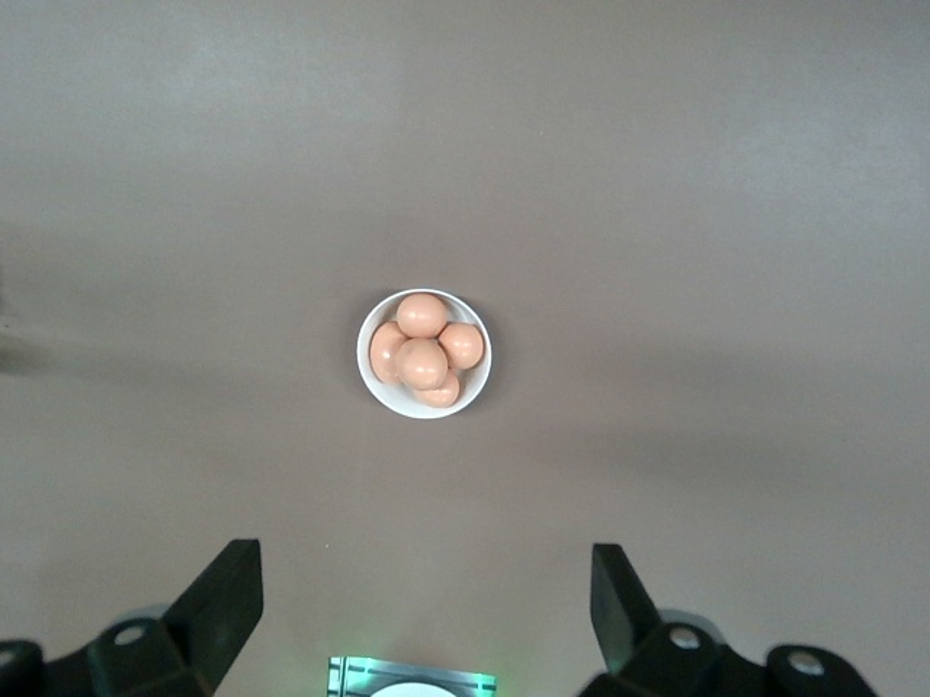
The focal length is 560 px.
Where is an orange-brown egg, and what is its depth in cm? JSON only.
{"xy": [388, 337], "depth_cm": 49.9}
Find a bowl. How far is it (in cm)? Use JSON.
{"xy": [395, 398], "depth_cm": 51.7}
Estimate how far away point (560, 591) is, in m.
0.614
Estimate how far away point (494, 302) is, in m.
0.530
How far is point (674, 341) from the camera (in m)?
0.534
